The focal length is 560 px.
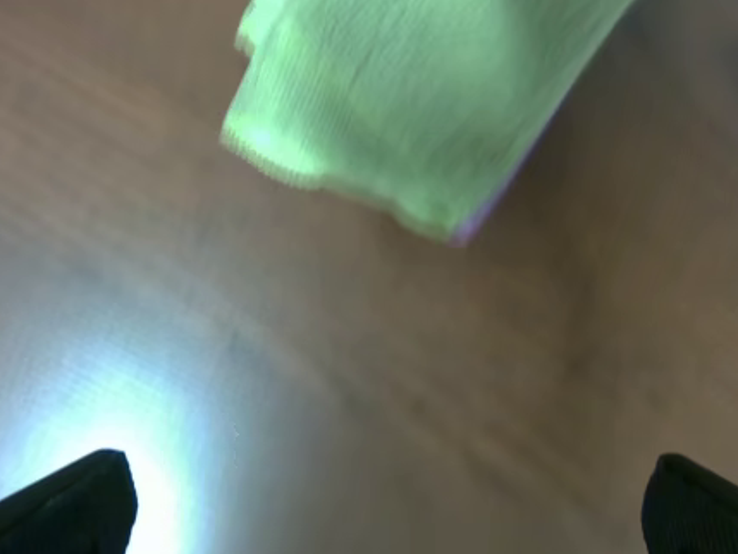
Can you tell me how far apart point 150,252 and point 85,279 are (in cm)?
3.1

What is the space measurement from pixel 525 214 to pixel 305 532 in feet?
0.619

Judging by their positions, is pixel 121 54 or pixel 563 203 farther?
pixel 563 203

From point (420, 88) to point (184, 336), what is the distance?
0.150 m

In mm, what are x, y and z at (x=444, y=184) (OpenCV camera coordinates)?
(29, -35, 213)

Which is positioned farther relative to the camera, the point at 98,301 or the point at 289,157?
the point at 98,301

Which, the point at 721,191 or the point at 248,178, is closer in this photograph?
the point at 248,178

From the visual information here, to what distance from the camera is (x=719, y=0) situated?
27.3 centimetres

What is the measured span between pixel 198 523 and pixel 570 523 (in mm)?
188

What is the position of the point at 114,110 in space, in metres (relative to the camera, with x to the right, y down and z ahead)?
(-0.111, -0.072, 0.246)

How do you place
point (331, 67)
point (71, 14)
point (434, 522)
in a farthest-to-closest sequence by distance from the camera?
1. point (434, 522)
2. point (71, 14)
3. point (331, 67)

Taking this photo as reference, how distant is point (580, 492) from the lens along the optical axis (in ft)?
0.938

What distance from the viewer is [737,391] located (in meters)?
0.291

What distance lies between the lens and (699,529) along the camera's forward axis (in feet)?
0.254

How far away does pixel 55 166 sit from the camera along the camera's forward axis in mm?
245

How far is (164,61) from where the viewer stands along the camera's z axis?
0.810ft

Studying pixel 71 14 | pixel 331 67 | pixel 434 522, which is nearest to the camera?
pixel 331 67

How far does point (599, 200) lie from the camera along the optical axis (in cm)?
27.4

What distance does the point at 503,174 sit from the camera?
0.214 meters

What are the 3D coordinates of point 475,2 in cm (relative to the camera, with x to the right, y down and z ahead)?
(3.8, -9.7, 19.7)

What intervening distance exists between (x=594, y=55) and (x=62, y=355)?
0.285m

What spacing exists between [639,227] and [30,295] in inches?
11.38

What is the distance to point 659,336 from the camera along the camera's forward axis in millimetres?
284
